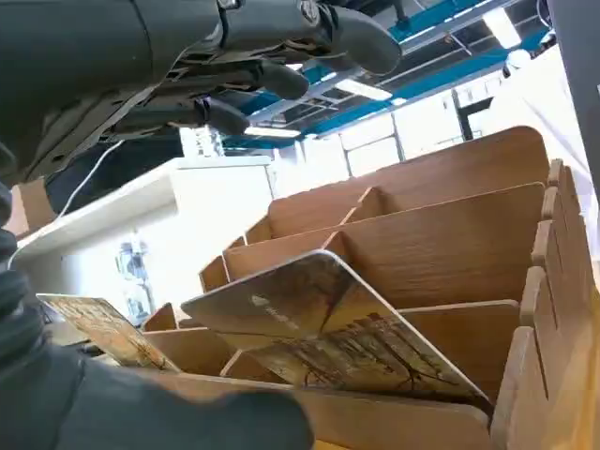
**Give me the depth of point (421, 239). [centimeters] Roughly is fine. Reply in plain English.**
In this image, the depth of point (421, 239) is roughly 20 centimeters.

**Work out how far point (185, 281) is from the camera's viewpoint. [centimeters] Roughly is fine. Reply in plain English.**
From the viewpoint of this photo, point (185, 281) is 85 centimeters away.

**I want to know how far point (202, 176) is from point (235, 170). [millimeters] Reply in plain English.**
The Euclidean distance from point (202, 176) to point (235, 170) measures 67 millimeters.

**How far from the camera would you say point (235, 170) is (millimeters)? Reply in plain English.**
Point (235, 170) lies at roughly 654 millimeters from the camera.

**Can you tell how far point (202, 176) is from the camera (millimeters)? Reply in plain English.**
Seen from the camera, point (202, 176) lies at a depth of 605 millimeters.

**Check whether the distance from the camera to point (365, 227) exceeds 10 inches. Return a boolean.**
False

